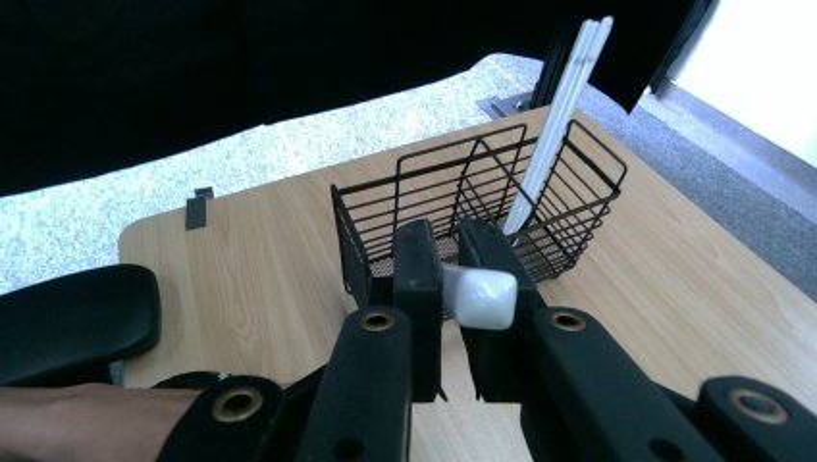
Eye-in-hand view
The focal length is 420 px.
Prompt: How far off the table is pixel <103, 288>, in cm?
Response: 3.0cm

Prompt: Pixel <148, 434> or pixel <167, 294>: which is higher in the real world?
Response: pixel <148, 434>

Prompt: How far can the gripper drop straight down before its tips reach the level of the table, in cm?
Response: 25.2cm

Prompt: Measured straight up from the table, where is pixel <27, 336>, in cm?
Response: 3.2cm

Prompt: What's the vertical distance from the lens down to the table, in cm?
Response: 34.2cm

